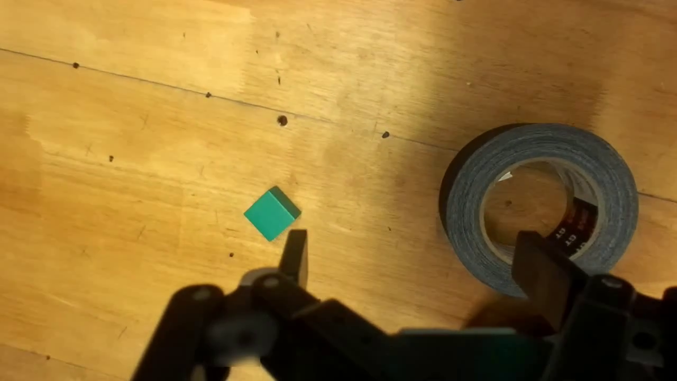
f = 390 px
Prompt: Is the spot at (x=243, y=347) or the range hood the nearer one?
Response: can't see any range hood

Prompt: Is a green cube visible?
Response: yes

